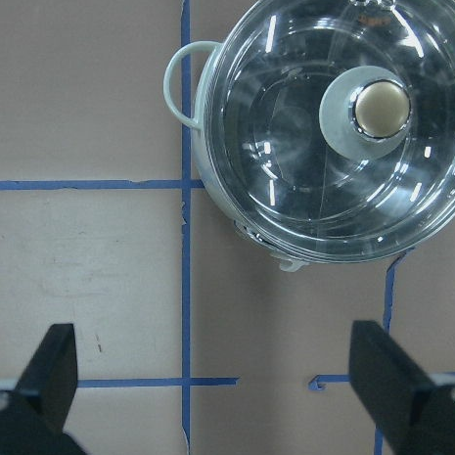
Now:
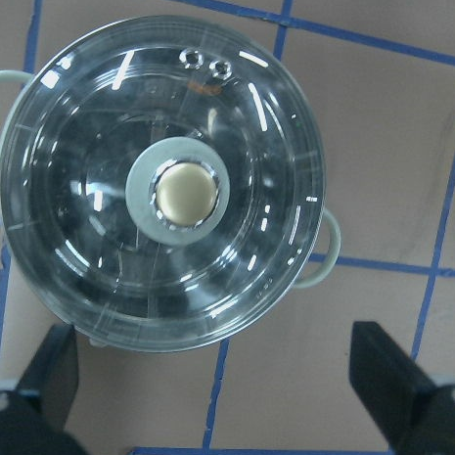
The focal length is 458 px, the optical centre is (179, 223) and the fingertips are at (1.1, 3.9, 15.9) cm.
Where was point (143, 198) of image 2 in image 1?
[337, 122]
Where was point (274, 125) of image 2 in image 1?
[434, 53]
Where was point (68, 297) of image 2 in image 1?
[272, 226]
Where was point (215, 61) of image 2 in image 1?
out of view
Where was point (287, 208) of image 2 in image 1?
out of view
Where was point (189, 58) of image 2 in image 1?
out of view
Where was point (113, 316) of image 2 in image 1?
[311, 239]
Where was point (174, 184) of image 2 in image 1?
[373, 99]
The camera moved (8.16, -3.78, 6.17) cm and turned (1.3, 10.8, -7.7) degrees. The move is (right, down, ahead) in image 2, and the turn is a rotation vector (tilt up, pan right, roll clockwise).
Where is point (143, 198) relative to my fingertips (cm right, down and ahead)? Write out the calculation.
Same point in image 1: (337, 122)
Lens distortion: small
With the camera's turn undone = (337, 122) rotated by (-1.3, -10.8, 7.7) degrees = (256, 153)
Parallax in x = 256 − 143 = 113 px
Pixels from centre = 256 − 179 = 77 px
Depth = (focal length × move right − pixels from centre × move ahead) / parallax = (458 × 8.16 − 77 × 6.17) / 113 = (3737.28 − 475.09) / 113 = 3262.19 / 113 = 28.9 cm
Right of the camera = (x − centre x) × depth / focal length = (143 − 179) × 28.9 / 458 = -2.3 cm
Down from the camera = (y − centre y) × depth / focal length = (198 − 223) × 28.9 / 458 = -1.6 cm
Offset = (right, down, depth) − fingertips = (-2.3, -1.6, 28.9) − (1.1, 3.9, 15.9) = (-3.4, -5.5, 13.0) cm
Between the fingers? no
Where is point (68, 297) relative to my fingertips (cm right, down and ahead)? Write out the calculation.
Same point in image 1: (272, 226)
Lens distortion: small
With the camera's turn undone = (272, 226) rotated by (-1.3, -10.8, 7.7) degrees = (183, 243)
Parallax in x = 183 − 68 = 115 px
Pixels from centre = 183 − 179 = 4 px
Depth = (focal length × move right − pixels from centre × move ahead) / parallax = (458 × 8.16 − 4 × 6.17) / 115 = (3737.28 − 24.68) / 115 = 3712.6 / 115 = 32.3 cm
Right of the camera = (x − centre x) × depth / focal length = (68 − 179) × 32.3 / 458 = -7.8 cm
Down from the camera = (y − centre y) × depth / focal length = (297 − 223) × 32.3 / 458 = 5.2 cm
Offset = (right, down, depth) − fingertips = (-7.8, 5.2, 32.3) − (1.1, 3.9, 15.9) = (-8.9, 1.3, 16.4) cm
Between the fingers? no
